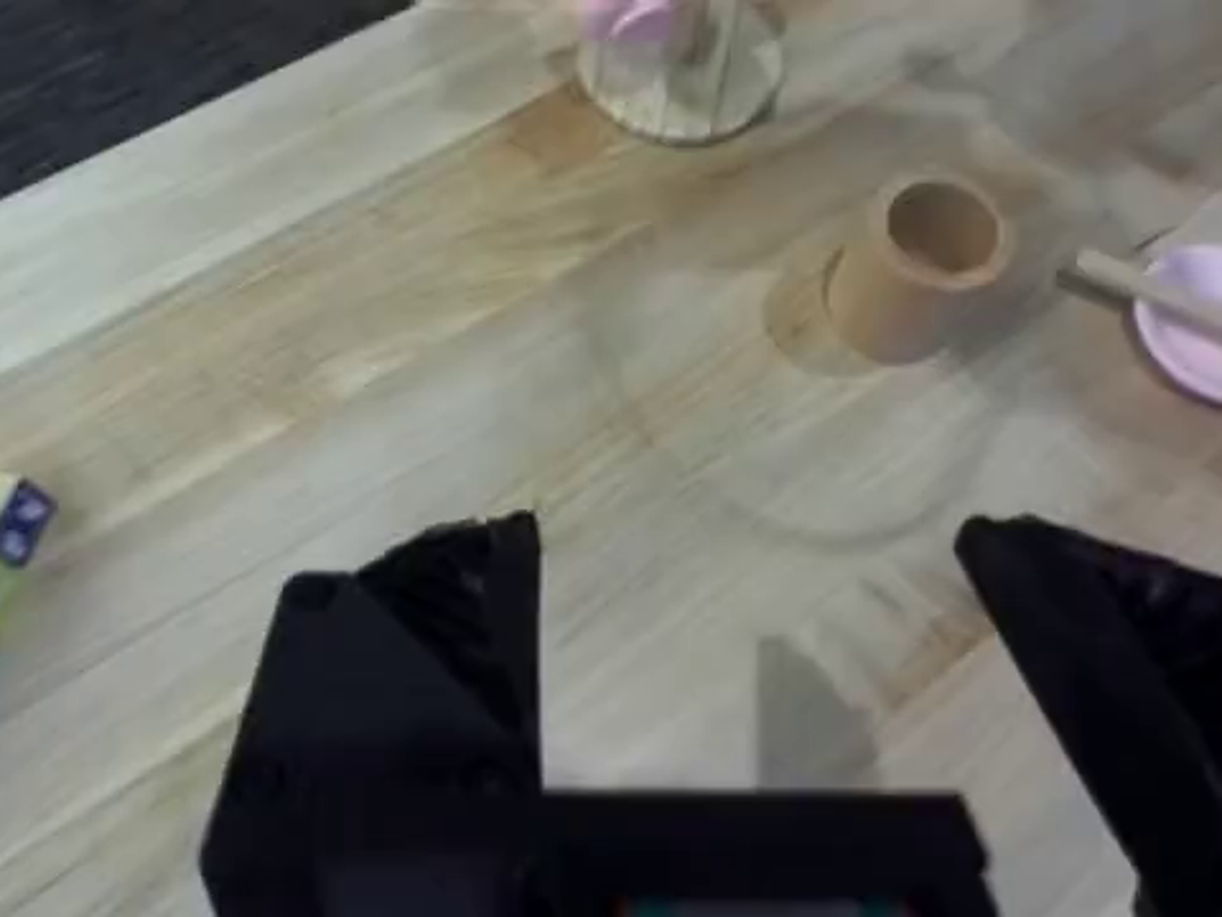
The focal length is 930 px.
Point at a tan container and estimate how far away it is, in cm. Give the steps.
Position in the image: (930, 253)
Edge pixels: (859, 230), (976, 307)
Size in pixels = √((976 − 859)² + (307 − 230)²) = 140 px
True size ≈ 5.5 cm
Distance = focal length × true size ÷ size in pixels = 930 × 5.5 ÷ 140 = 36.5 cm
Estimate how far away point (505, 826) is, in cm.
9.9
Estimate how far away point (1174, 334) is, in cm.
41.0
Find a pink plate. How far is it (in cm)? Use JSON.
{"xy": [1218, 271], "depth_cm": 41.9}
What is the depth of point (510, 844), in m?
0.097
